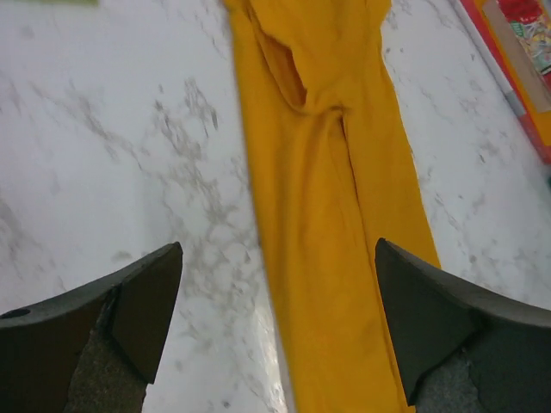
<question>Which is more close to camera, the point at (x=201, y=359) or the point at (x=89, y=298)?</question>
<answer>The point at (x=89, y=298) is in front.</answer>
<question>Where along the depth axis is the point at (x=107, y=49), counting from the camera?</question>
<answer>Around 0.33 metres.</answer>
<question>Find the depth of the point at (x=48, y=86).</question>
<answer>I'd say 0.30 metres.</answer>
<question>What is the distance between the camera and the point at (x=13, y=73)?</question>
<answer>Looks like 0.30 metres.</answer>
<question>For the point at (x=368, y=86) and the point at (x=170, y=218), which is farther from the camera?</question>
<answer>My answer is the point at (x=368, y=86).</answer>
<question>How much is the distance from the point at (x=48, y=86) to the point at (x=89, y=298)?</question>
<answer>The distance is about 0.31 metres.</answer>
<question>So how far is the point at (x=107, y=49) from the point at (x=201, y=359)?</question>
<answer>Around 0.31 metres.</answer>
